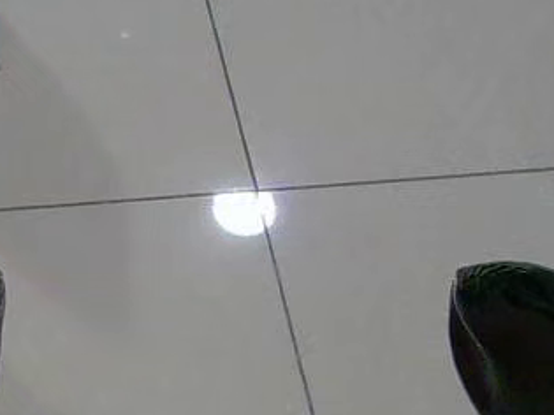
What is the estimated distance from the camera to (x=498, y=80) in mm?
901

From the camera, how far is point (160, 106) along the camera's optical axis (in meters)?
0.773

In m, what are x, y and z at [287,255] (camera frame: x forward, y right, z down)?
(0.712, 0.009, 0.048)

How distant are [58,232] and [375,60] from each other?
432 mm

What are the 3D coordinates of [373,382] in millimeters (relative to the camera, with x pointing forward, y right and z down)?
(661, 86, 158)

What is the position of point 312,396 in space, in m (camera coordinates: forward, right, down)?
(0.639, 0.030, 0.167)

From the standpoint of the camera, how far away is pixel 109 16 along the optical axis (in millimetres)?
821

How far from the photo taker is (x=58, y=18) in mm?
803

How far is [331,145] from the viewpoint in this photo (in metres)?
0.800

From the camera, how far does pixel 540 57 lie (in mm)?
934

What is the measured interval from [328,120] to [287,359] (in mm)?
290

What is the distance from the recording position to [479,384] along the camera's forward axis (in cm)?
10.1

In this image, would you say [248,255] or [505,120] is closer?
[248,255]

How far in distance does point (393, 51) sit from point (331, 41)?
2.94 inches

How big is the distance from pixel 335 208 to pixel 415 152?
0.423 ft

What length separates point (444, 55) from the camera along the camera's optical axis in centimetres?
90.2

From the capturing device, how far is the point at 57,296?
0.626m

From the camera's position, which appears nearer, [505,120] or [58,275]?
[58,275]

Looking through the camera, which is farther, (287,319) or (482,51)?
(482,51)

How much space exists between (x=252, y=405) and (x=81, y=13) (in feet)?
1.599

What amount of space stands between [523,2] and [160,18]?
1.545 ft
